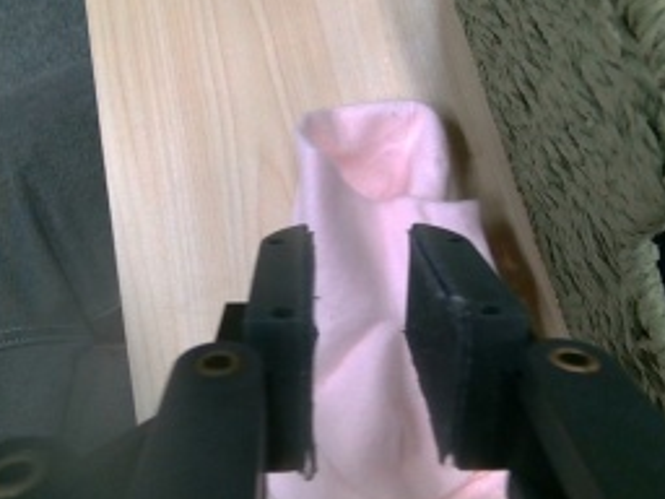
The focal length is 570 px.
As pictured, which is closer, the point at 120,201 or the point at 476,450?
the point at 476,450

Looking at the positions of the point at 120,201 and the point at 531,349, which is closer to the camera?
the point at 531,349

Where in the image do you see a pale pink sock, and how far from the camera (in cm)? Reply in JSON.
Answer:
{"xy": [372, 188], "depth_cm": 20.7}

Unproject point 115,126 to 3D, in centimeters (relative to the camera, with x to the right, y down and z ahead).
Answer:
(-9.6, -5.5, 24.6)

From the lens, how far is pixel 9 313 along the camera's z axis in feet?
1.065

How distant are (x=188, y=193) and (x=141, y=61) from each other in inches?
2.78

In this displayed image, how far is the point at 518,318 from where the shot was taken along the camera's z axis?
7.5 cm

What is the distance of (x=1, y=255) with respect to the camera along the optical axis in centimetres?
32.8

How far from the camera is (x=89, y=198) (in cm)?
33.9

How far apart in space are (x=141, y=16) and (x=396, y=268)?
0.560 feet

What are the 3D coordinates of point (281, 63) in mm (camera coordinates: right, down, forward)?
(-21, -78, 235)

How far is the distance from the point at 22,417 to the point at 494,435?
1.008 ft

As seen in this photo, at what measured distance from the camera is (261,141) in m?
0.229

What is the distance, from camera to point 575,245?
0.155 meters

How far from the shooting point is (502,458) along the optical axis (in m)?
0.079

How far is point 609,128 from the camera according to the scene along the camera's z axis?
11.2 centimetres

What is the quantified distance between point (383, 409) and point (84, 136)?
26.0 centimetres

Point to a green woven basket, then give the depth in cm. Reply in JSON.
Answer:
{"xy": [593, 123], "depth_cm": 11.9}

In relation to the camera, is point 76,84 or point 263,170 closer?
point 263,170
